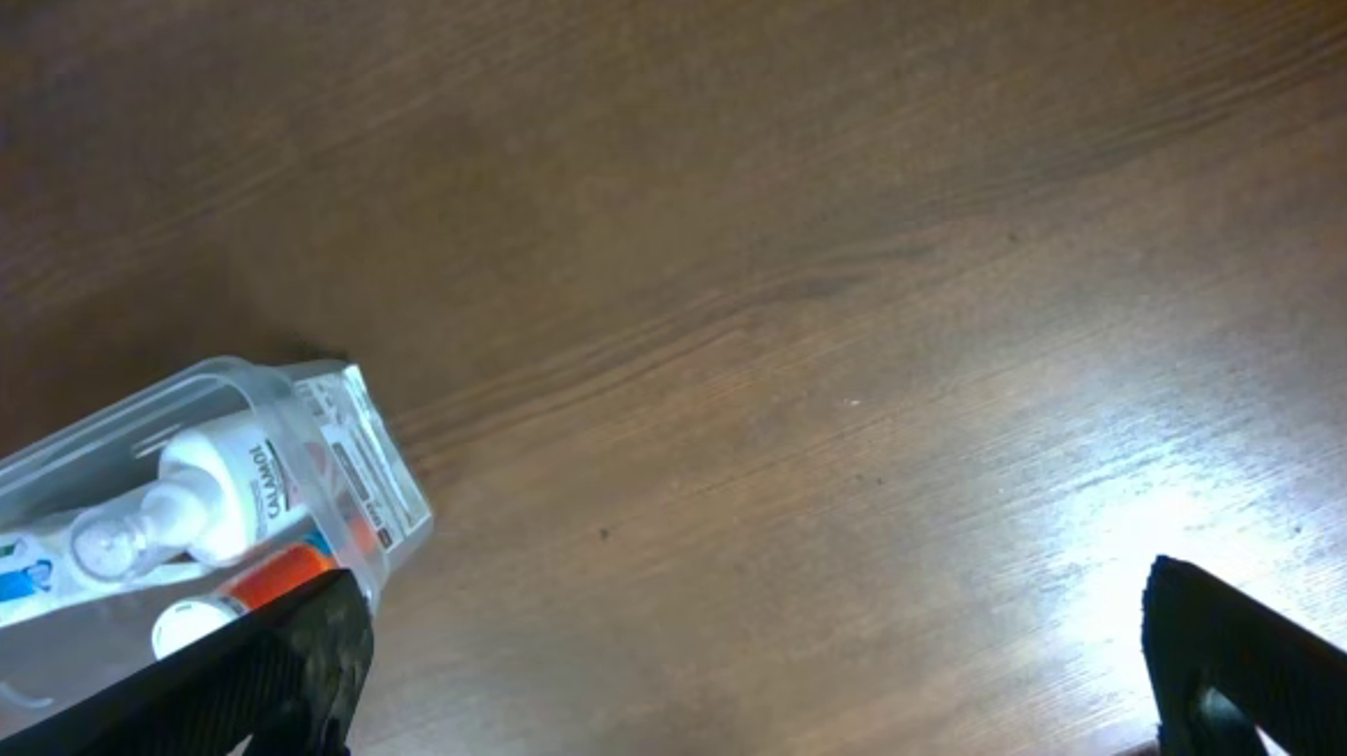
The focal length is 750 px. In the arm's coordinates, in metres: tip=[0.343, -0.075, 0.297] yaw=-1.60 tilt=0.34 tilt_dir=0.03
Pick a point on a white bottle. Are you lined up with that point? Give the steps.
White bottle: at (217, 503)
Spot straight below the gripper: (742, 351)
Offset right in the image ~ -0.218 m
Offset up in the image ~ -0.054 m
Image right, in the arm's axes = (cos(yaw), sin(yaw)) = (cos(-1.60), sin(-1.60)) = (-0.029, -1.000)
Image up, in the arm's axes = (-sin(yaw), cos(yaw)) = (1.000, -0.029)
Move = offset right * image right + offset up * image up = -0.218 * (-0.029, -1.000) + (-0.054) * (1.000, -0.029) = (-0.048, 0.220) m
New position = tip + move = (0.343, -0.075) + (-0.048, 0.220) = (0.295, 0.145) m
Length of the move = sqrt((-0.048)**2 + 0.220**2) = 0.225 m
Lined up (within 0.02 m)? 0.225 >= 0.02, so no
